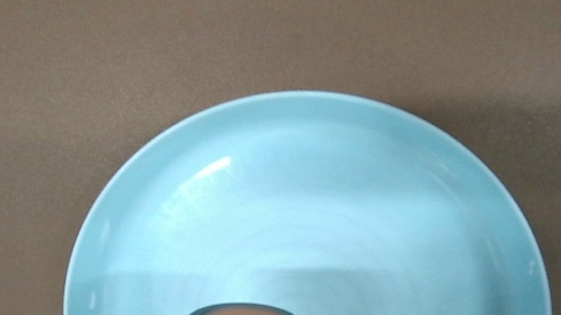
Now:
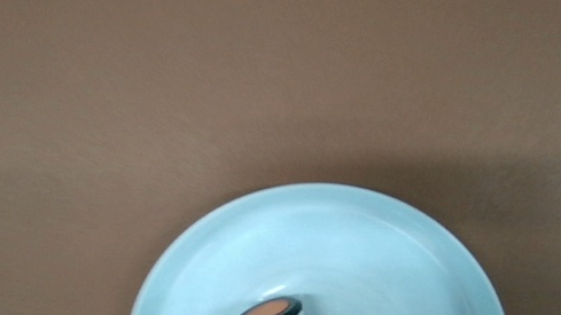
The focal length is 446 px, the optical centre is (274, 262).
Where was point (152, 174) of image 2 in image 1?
[82, 97]
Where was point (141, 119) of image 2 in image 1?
[62, 24]
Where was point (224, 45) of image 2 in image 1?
out of view
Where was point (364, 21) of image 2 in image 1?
out of view
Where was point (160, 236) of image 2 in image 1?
[98, 177]
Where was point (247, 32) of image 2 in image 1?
out of view
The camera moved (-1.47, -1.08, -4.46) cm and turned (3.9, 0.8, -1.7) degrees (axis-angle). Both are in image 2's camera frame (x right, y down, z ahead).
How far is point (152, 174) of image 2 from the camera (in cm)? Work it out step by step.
Same point in image 1: (82, 97)
Lens distortion: small
Without the rotation = (82, 97) rotated by (-3.9, -0.8, 1.7) degrees = (84, 124)
Parallax in x = 84 − 152 = -68 px
Pixels from centre = 84 − 274 = -190 px
Depth = (focal length × move right − pixels from centre × move ahead) / parallax = (446 × (-1.47) − (-190) × (-4.46)) / (-68) = (-655.62 − 847.4) / (-68) = -1503.02 / (-68) = 22.1 cm
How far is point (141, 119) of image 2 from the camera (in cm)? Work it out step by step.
Same point in image 1: (62, 24)
Lens distortion: small
Without the rotation = (62, 24) rotated by (-3.9, -0.8, 1.7) degrees = (68, 54)
Parallax in x = 68 − 141 = -73 px
Pixels from centre = 68 − 274 = -206 px
Depth = (focal length × move right − pixels from centre × move ahead) / parallax = (446 × (-1.47) − (-206) × (-4.46)) / (-73) = (-655.62 − 918.76) / (-73) = -1574.38 / (-73) = 21.6 cm
